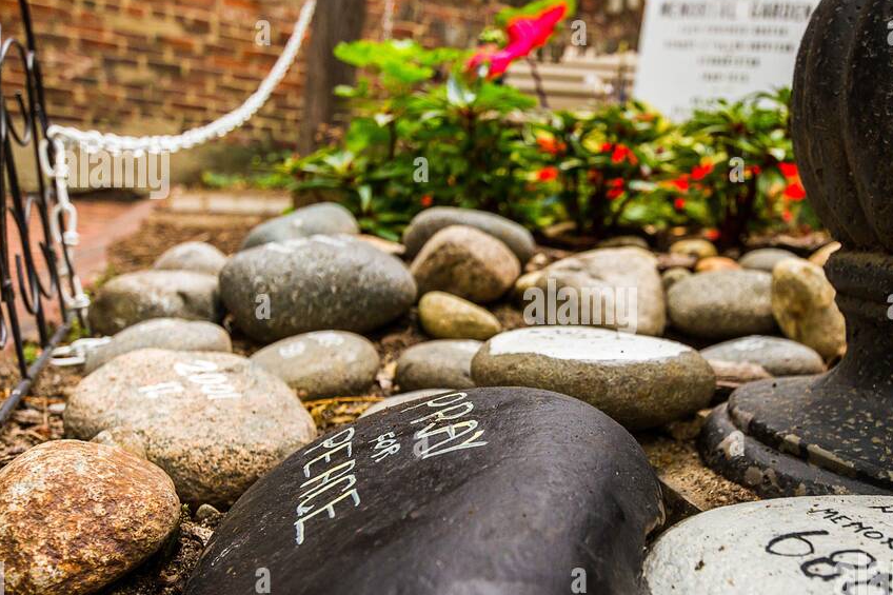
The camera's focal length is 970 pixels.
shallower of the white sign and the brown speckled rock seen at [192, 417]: the brown speckled rock
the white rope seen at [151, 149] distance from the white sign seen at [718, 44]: 0.99 metres
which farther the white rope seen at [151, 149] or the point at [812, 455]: the white rope seen at [151, 149]
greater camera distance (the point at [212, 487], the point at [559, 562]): the point at [212, 487]
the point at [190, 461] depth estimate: 0.67 metres
